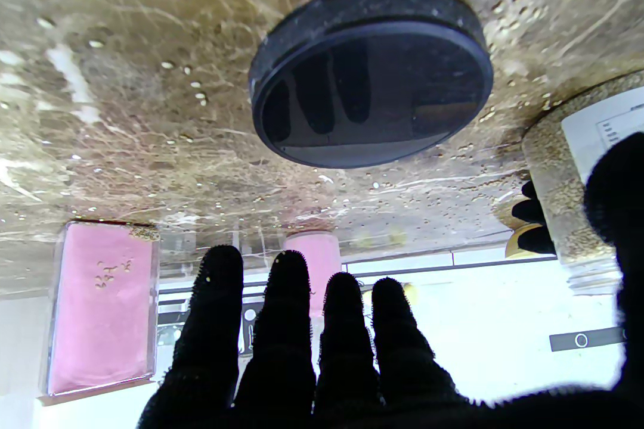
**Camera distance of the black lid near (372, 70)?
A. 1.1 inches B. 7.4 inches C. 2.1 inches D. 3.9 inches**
D

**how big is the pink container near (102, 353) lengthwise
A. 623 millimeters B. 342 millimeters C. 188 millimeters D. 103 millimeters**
D

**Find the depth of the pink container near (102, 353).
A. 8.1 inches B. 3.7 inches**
A

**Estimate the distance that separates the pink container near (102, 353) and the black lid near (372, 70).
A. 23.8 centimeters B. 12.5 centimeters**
A

